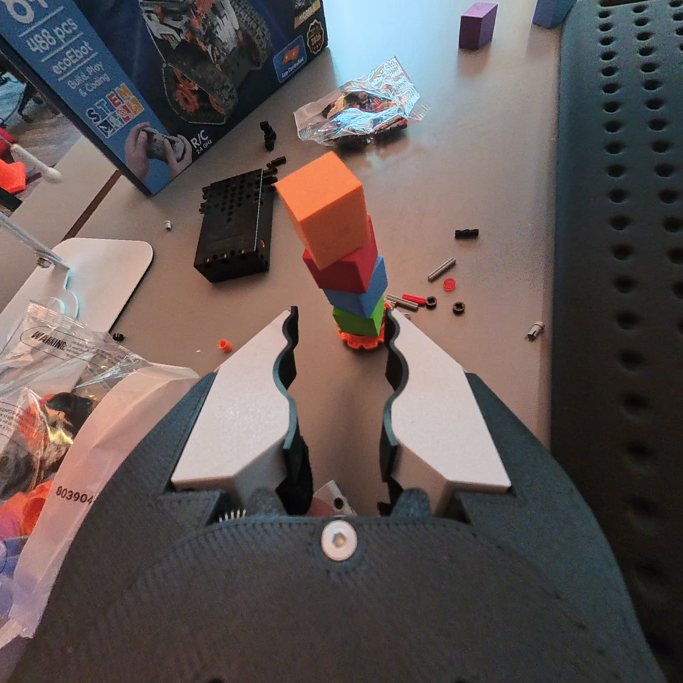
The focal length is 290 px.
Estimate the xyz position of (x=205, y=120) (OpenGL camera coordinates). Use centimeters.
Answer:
(-16.0, 25.9, -33.6)

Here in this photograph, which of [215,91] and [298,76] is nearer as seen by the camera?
[215,91]

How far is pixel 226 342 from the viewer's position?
0.22 m

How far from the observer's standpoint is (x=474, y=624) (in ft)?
0.13

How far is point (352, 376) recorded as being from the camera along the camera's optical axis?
0.622 ft

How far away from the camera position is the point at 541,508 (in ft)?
0.19

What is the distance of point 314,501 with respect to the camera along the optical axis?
16.0 cm

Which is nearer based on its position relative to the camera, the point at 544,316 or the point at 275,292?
the point at 544,316

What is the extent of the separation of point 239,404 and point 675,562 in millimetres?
168

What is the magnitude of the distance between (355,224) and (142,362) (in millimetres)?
174

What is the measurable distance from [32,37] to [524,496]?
415mm

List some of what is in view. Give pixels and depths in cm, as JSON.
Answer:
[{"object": "black perforated block", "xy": [236, 229], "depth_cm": 24.3}, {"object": "blue toy box", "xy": [148, 74], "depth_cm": 27.8}, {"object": "orange cube", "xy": [325, 207], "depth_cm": 9.7}, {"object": "plastic bag", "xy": [55, 399], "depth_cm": 20.6}, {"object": "blue cube", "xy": [364, 292], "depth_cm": 13.7}, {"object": "orange gear", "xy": [358, 339], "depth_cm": 18.7}]

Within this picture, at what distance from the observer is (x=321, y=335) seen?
208 millimetres

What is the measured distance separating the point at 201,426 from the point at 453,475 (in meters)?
0.06

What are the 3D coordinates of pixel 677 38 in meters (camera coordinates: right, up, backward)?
(0.251, 0.226, -0.214)

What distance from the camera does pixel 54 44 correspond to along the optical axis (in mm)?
229

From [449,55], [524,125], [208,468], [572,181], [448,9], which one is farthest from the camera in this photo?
[448,9]

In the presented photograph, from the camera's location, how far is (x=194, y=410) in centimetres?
7.9
